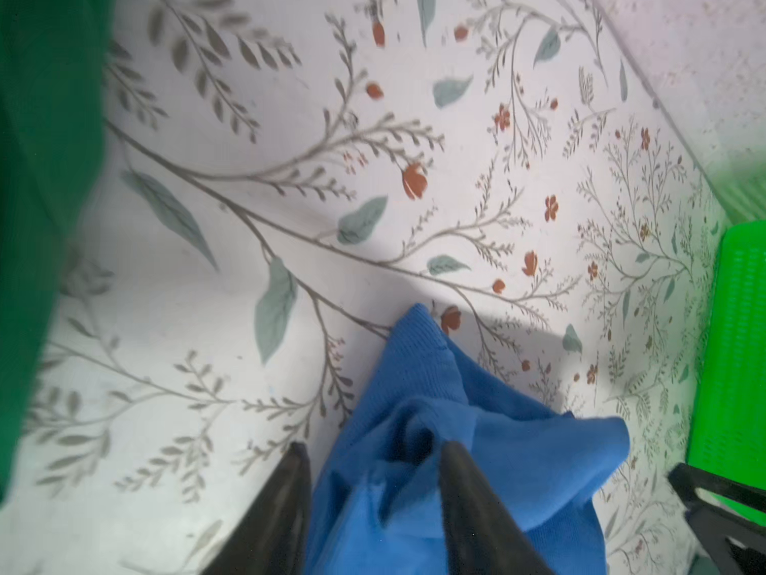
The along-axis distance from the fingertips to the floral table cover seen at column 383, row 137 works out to ten centimetres.
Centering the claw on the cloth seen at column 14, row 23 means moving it eight centimetres left and ten centimetres up.
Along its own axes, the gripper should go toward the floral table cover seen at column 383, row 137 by zero centimetres right and seven centimetres up.
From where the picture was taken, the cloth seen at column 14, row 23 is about eight centimetres away.
